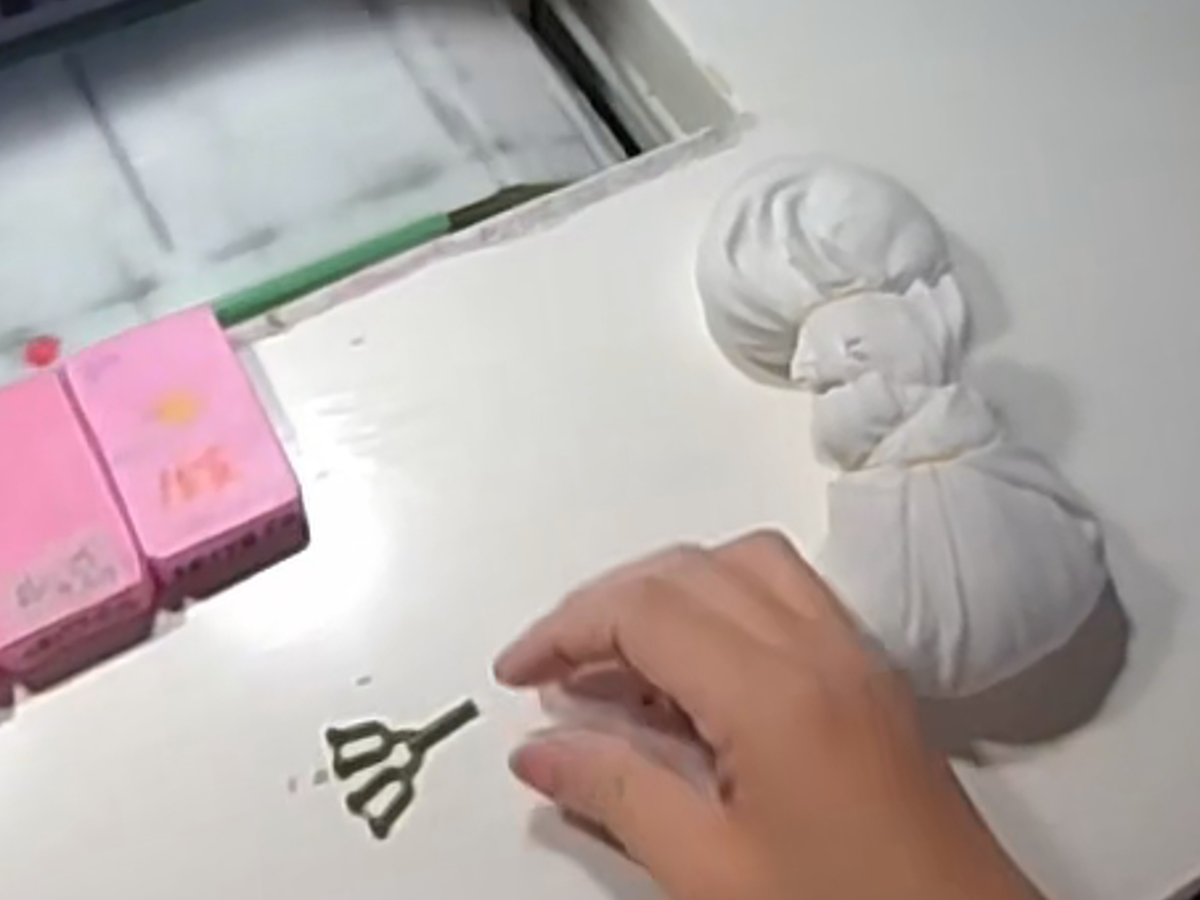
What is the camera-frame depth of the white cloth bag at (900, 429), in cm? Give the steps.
Edge pixels: (759, 174), (1025, 671)
True size across the view ≈ 15.5 cm
Size in pixels = √((1025 − 759)² + (671 − 174)²) = 564 px
Focal length ≈ 1520 px
Distance from the camera = focal length × true size ÷ size in pixels = 1520 × 15.5 ÷ 564 = 41.8 cm
